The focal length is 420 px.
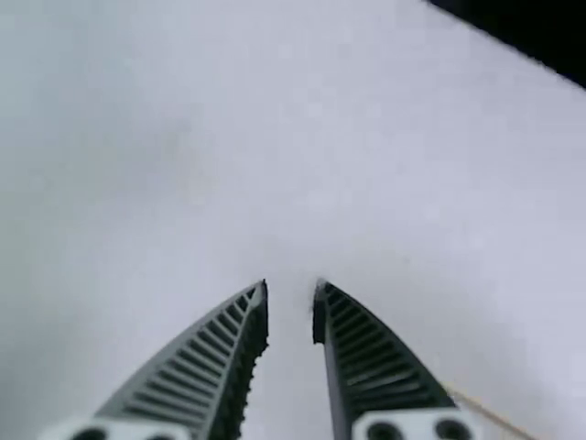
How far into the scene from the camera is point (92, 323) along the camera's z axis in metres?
0.24

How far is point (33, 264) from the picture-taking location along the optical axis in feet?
0.78

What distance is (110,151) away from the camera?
0.818 ft

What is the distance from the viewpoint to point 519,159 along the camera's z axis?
282 millimetres

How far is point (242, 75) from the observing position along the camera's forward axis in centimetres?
27.0

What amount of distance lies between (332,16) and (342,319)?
0.757 ft

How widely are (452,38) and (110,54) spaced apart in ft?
0.73

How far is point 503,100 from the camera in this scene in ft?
0.93

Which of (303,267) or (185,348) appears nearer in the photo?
(185,348)

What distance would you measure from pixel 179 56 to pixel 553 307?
0.29 m

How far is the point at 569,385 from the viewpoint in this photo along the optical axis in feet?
0.87

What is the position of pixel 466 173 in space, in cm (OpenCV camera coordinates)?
(12.1, -2.7, 27.7)

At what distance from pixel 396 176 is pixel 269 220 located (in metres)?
0.09

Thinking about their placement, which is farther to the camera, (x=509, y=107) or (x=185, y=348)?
(x=509, y=107)

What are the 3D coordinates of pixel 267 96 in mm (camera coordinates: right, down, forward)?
(-10, -77, 270)

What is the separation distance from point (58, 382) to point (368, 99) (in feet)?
0.83

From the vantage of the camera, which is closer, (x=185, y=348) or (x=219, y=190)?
(x=185, y=348)

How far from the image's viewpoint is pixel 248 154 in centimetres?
26.3

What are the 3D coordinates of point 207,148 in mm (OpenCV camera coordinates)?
(-47, -42, 260)

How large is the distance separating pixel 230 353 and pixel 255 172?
0.17 metres

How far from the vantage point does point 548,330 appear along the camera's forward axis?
10.53 inches
